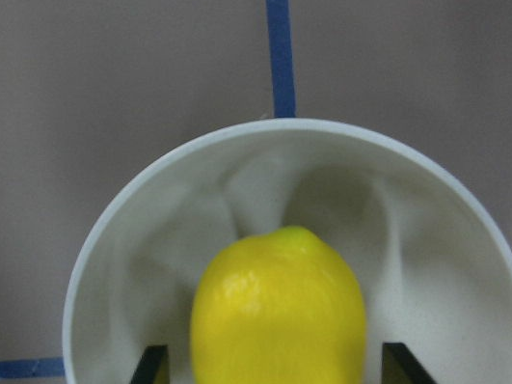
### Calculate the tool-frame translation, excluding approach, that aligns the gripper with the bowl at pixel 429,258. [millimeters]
The gripper should go 72 millimeters right and 28 millimeters up.

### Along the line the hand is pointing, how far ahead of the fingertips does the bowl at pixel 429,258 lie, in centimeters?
About 4.1 centimeters, forward only.

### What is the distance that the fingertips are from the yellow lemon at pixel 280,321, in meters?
approx 0.018 meters

